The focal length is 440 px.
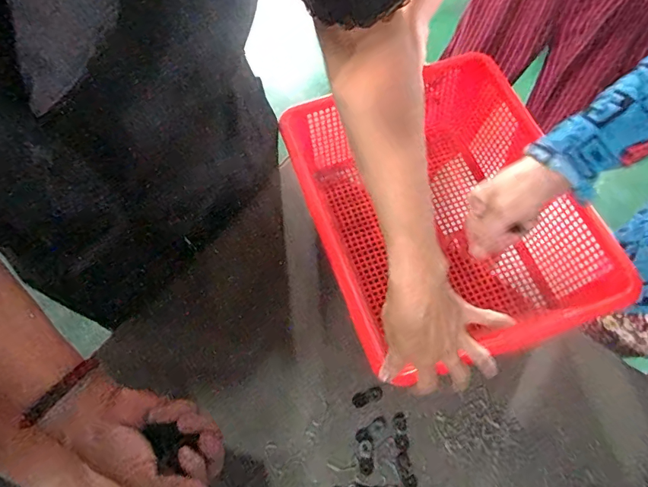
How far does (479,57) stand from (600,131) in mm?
286

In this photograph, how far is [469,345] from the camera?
0.412 m

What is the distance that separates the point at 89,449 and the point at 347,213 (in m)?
0.440

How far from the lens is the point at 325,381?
0.562m

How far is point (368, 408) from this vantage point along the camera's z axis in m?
0.553

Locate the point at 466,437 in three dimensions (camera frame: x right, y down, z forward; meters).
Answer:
(0.173, 0.235, 0.532)

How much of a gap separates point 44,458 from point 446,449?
423 mm

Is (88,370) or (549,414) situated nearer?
(88,370)

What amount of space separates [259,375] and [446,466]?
24.7 cm

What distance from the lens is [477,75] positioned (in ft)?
1.980

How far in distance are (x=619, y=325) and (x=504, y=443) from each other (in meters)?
0.250

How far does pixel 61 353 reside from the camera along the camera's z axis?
340 mm

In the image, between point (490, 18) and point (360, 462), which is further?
point (490, 18)

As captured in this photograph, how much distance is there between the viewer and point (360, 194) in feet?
2.182

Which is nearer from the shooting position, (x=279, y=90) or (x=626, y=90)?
(x=626, y=90)

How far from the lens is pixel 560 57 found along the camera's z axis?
760 millimetres

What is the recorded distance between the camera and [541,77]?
808mm

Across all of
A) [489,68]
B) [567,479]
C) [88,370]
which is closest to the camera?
[88,370]

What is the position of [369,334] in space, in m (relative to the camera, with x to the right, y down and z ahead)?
(0.047, 0.095, 0.459)

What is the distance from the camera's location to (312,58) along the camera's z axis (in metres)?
0.542

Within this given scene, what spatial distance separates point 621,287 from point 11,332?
57.9cm

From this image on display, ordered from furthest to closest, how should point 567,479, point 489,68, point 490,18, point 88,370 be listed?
1. point 490,18
2. point 489,68
3. point 567,479
4. point 88,370

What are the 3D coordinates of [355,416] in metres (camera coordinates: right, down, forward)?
(0.039, 0.215, 0.544)
